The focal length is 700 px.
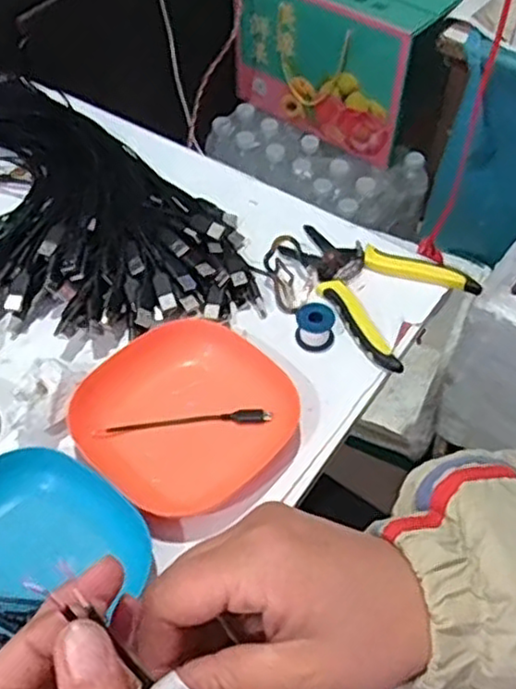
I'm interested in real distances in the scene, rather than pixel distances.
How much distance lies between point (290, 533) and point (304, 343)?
29.7cm

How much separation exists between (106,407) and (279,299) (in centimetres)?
16.6

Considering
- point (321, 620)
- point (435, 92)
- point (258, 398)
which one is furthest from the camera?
point (435, 92)

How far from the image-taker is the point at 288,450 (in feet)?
1.614

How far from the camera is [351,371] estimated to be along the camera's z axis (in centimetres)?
53.6

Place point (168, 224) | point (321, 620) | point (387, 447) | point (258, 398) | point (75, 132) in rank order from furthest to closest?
point (387, 447) > point (75, 132) > point (168, 224) > point (258, 398) > point (321, 620)

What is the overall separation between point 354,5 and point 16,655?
977mm

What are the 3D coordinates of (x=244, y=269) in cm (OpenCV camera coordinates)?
(-1.1, -6.4, 58.8)

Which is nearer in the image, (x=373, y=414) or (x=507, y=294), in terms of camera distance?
(x=507, y=294)

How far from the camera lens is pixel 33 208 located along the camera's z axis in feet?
1.953

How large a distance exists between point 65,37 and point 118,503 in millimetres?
624

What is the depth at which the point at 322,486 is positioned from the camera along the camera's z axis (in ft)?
1.845

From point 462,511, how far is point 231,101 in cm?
104.9

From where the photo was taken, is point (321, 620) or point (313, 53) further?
point (313, 53)

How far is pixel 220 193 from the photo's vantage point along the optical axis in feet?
2.153

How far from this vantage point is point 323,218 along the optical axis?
63.4 centimetres

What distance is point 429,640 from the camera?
10.10 inches

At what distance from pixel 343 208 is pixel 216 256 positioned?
56.5 centimetres

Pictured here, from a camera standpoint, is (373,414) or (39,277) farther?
(373,414)

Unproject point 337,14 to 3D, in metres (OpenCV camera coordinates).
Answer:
(0.115, -0.473, 0.977)

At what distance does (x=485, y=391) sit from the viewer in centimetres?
67.0

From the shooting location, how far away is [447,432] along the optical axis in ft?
2.451

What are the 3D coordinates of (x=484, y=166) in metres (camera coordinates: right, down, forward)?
(0.297, -0.234, 0.897)
